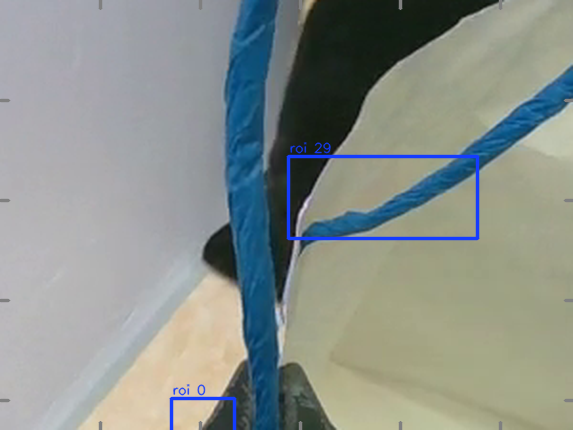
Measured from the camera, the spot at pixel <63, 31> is 55 cm away.
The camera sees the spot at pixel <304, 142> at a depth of 49 cm.
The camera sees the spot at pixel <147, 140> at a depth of 62 cm.
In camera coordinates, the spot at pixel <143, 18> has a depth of 59 cm.
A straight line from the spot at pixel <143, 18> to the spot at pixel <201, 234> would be 20 cm long.
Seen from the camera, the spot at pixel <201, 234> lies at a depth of 68 cm.
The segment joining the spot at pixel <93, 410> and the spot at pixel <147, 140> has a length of 23 cm.
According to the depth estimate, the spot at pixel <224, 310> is 62 cm from the camera.
